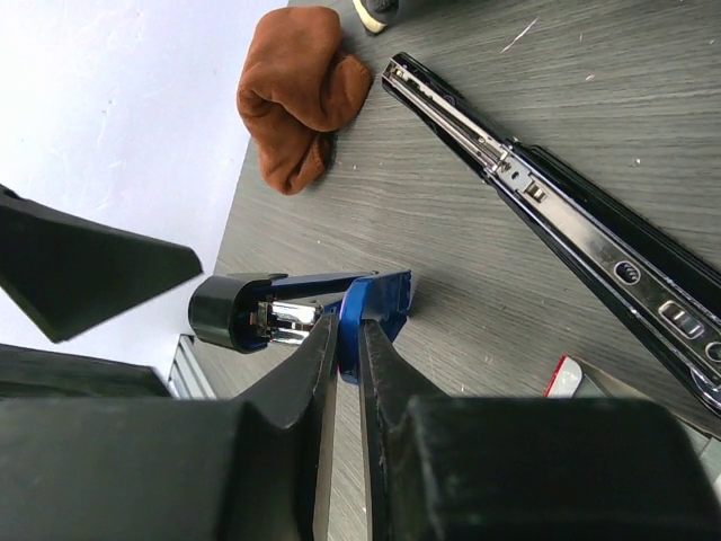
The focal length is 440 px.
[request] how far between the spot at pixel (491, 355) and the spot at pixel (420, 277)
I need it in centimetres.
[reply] Around 7.3 cm.
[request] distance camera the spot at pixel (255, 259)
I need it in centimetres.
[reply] Around 51.3 cm.
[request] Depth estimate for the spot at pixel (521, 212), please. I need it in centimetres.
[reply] Around 20.9 cm.
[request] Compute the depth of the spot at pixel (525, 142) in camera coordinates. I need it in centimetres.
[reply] Around 23.6 cm.
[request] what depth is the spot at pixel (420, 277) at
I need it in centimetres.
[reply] Around 28.2 cm.
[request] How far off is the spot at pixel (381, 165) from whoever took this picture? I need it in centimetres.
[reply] Around 34.1 cm.
